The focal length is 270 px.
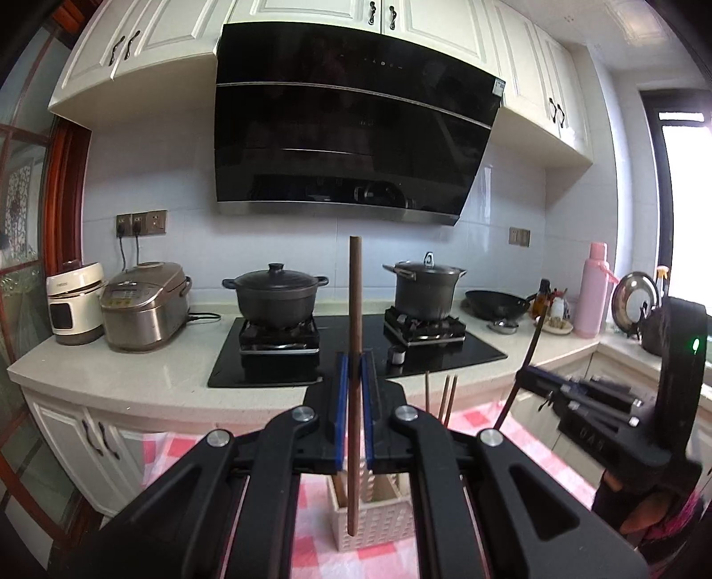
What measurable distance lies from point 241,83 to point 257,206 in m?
0.415

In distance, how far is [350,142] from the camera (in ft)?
2.462

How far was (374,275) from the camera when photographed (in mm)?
1112

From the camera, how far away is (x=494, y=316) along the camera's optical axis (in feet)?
3.299

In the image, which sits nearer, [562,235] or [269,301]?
[269,301]

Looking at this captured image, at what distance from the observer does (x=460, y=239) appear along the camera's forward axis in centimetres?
117.7

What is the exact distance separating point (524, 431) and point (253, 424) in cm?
61.3

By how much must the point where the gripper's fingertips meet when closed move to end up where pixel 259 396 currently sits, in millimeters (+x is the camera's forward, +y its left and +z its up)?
(372, 192, -173)

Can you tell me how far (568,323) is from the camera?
89.7 centimetres

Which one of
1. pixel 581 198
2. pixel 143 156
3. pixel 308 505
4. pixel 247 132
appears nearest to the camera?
pixel 308 505

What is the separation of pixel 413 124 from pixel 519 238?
2.994ft

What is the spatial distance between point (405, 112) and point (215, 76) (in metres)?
0.610

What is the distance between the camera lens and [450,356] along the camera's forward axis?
0.719 metres

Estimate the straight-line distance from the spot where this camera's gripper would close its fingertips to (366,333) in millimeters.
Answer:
733

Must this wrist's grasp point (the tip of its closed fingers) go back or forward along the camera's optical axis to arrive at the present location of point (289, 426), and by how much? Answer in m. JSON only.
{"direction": "back", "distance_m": 0.061}

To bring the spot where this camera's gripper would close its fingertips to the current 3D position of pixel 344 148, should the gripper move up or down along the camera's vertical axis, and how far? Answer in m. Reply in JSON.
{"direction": "up", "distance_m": 0.479}

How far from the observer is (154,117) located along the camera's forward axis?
2.332ft

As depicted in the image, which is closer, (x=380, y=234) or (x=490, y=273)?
(x=380, y=234)

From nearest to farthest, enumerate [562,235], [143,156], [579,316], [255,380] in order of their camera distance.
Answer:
[255,380] → [143,156] → [579,316] → [562,235]

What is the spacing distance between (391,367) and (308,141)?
0.676 metres

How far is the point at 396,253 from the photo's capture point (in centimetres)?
111.5

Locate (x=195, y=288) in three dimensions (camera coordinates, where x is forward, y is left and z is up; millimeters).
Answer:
(936, 618, 19)

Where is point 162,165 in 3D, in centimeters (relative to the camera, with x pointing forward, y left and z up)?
(78.4, 74.5, 49.2)

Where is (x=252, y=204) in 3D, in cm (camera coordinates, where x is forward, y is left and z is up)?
(82.5, 33.5, 29.1)

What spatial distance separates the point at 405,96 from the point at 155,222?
0.986 metres

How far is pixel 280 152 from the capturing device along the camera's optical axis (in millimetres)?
727
